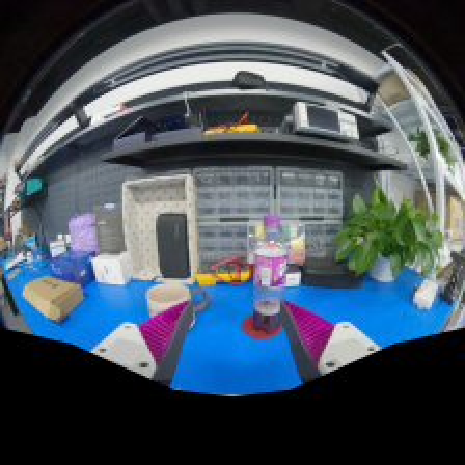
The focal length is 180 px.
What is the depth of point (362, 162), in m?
0.607
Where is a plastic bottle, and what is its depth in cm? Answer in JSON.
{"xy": [270, 260], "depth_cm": 29.4}
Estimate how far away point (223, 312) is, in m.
0.417
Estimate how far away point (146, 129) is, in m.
0.568
